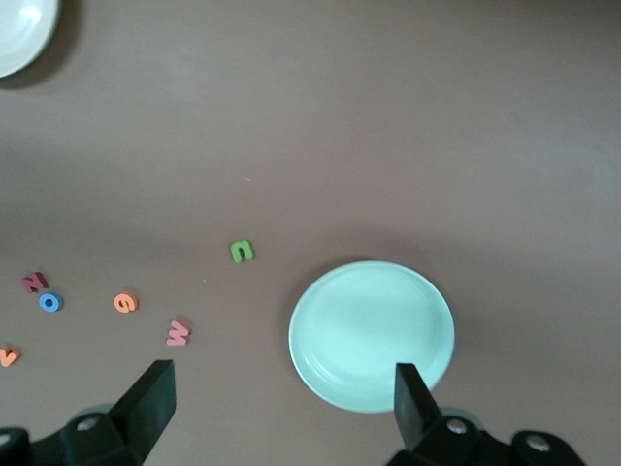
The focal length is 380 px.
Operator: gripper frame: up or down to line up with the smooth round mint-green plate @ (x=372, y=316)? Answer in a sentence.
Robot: It's down in the gripper's frame.
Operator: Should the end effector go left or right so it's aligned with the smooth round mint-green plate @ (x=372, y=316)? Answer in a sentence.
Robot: I'm going with right.
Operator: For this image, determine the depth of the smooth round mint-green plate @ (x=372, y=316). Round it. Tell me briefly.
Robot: About 18 in.
